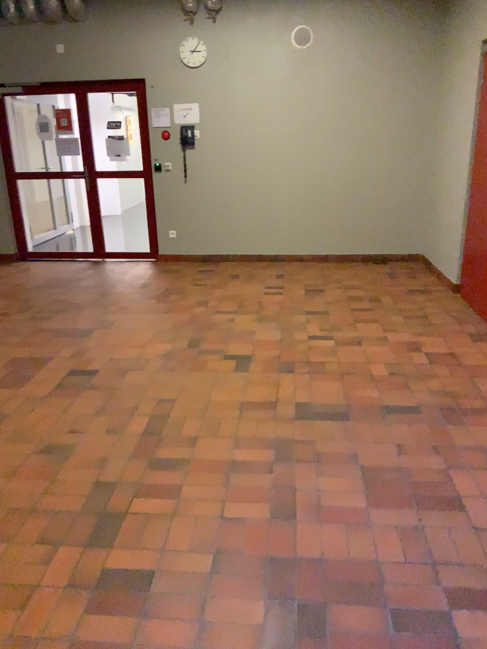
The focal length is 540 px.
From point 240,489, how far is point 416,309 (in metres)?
2.90

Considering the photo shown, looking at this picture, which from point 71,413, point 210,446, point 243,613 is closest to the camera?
point 243,613

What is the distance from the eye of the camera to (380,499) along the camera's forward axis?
232 centimetres

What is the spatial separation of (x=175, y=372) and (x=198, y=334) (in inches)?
28.5

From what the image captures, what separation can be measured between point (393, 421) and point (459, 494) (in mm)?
650

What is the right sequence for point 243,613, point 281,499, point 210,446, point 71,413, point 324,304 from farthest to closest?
point 324,304
point 71,413
point 210,446
point 281,499
point 243,613

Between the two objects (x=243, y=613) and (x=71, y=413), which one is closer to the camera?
(x=243, y=613)

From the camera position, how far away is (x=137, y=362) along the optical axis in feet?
12.3

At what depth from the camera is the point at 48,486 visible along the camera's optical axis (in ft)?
8.01

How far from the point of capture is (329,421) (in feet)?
9.72

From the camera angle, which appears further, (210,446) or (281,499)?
(210,446)

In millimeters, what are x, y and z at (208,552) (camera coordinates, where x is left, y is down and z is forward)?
(131, 893, 2043)

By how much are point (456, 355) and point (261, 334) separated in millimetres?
1433

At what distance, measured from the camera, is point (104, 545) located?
2088 millimetres

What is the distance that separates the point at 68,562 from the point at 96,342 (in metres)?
2.32

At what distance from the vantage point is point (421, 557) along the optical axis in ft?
6.57

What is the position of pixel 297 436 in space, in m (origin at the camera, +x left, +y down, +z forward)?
(-0.28, 0.62, 2.82)

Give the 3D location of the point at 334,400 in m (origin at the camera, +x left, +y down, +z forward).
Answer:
(-0.55, 0.49, 3.19)

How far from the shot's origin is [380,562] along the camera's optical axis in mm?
1980

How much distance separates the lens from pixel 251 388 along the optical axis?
11.0ft

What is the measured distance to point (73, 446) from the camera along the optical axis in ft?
9.05

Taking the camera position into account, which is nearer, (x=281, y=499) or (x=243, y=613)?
(x=243, y=613)

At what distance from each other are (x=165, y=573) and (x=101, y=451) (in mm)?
906
